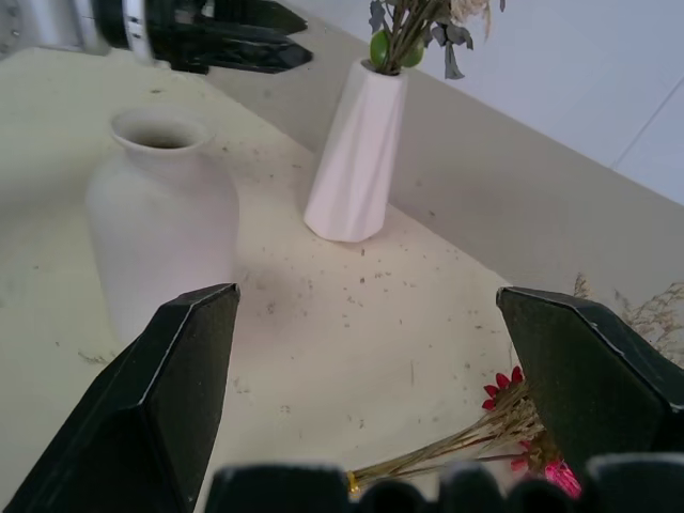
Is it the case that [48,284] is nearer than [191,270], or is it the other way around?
[191,270]

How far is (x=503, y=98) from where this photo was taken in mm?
667

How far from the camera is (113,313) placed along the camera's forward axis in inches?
9.89

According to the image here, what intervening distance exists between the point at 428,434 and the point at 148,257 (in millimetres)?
201

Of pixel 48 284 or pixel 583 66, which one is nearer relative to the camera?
pixel 48 284

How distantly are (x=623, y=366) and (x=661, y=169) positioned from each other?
2.212 ft

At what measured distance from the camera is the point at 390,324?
0.33 metres

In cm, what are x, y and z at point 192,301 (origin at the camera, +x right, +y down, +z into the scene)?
(-2.8, 0.9, 8.0)

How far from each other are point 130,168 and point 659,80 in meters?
0.65

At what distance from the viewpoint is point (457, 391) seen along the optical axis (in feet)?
0.99

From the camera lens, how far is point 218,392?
0.09 metres

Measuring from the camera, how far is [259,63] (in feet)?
0.92

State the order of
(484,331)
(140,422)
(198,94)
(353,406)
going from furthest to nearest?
(198,94) → (484,331) → (353,406) → (140,422)

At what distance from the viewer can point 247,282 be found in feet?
1.07

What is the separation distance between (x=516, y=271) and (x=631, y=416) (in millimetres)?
382

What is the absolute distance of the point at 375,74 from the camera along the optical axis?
0.975 ft

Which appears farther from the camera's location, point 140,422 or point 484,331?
point 484,331

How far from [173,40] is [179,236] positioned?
0.14 m

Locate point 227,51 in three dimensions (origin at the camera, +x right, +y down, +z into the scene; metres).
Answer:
(-0.071, -0.131, 0.269)

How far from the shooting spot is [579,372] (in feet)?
0.24

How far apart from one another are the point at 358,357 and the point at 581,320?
9.44 inches

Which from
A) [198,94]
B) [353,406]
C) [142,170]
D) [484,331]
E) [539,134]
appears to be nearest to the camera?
[142,170]

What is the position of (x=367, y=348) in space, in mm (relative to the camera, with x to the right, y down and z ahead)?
(22, 68, 310)
